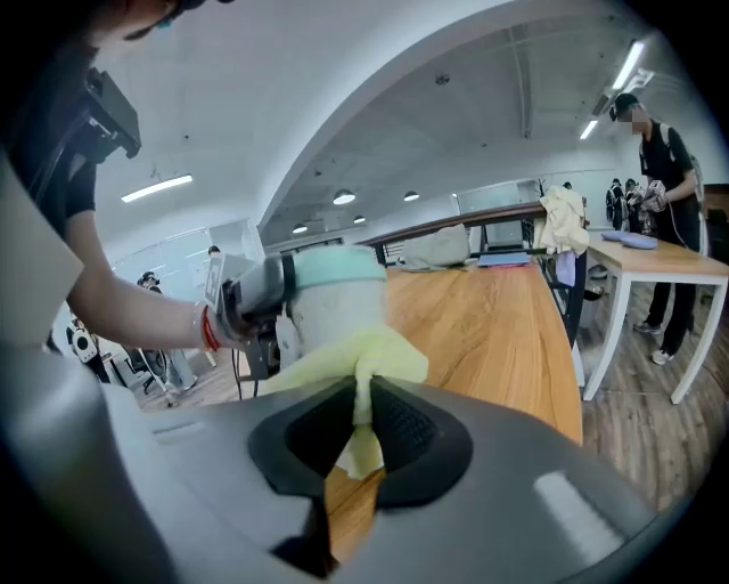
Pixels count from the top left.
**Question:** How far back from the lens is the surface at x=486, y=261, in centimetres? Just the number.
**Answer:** 64.2

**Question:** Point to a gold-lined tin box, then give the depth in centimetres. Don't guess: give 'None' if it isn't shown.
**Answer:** None

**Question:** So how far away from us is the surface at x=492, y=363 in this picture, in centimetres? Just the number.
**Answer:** 20.3

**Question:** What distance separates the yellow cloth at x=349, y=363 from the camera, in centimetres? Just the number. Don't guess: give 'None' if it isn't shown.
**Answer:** 10.9

